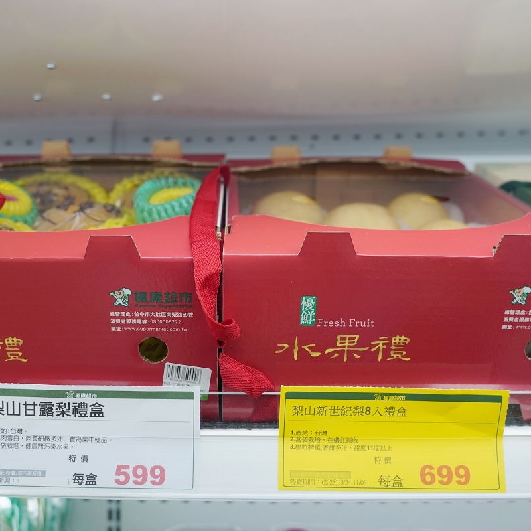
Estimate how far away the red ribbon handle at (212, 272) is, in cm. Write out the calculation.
Opposite edges: (208, 173), (253, 396)
Actual size ~ 21.9 cm
Apparent size = sqrt((253 - 208)**2 + (396 - 173)**2) = 227 px
Focal length ~ 640 px
Distance from the camera = focal length * actual size / apparent size = 640 * 21.9 / 227 = 61.7 cm
